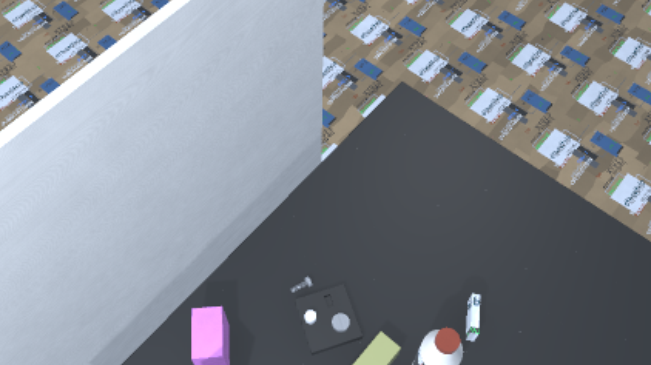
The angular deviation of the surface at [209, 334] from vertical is 90 deg.
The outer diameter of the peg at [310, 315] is 1.7 cm.
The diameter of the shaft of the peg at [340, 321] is 2.6 cm.
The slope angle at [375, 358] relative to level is 0 deg.
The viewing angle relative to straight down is 29 deg.
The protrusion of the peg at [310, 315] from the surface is 1.1 cm.
